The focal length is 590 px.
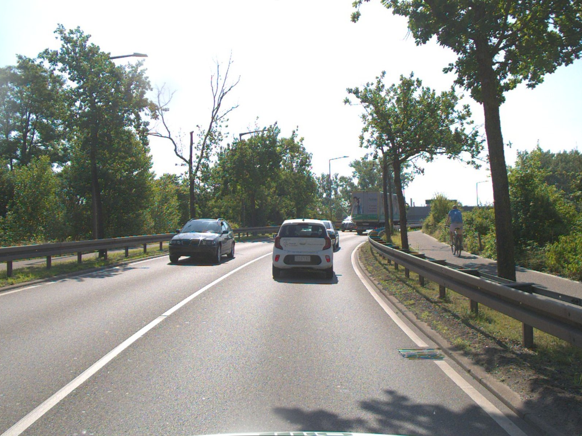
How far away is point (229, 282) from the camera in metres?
13.8

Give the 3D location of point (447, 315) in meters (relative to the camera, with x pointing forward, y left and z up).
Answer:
(8.37, -2.21, -1.32)

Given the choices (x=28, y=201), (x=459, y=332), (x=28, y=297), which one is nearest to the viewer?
(x=459, y=332)

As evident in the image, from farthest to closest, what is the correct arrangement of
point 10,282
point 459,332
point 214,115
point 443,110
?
point 214,115, point 443,110, point 10,282, point 459,332

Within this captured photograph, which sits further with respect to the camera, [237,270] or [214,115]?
[214,115]

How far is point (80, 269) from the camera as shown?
51.7ft

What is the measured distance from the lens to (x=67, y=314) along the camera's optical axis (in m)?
8.99

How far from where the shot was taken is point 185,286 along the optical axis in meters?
12.8

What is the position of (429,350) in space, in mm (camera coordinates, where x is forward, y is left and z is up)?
(6859, -1598, -1466)

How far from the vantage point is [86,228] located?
33.3 m

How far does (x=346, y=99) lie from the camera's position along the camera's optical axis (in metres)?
18.6

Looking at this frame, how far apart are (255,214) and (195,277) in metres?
41.0

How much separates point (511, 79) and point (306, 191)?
56551 mm

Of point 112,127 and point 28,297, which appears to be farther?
point 112,127

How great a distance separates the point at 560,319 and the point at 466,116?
55.3 feet

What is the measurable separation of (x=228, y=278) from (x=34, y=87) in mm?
39686

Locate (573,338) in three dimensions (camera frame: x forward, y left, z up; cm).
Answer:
(486, -231, -93)

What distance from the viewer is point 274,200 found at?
60.1 meters

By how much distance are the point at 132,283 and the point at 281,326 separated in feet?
19.8

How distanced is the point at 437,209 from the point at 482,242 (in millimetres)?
18980

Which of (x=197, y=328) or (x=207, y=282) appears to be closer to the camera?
(x=197, y=328)

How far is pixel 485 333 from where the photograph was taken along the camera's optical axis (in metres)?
7.03

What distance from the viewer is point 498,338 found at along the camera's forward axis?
6740 mm
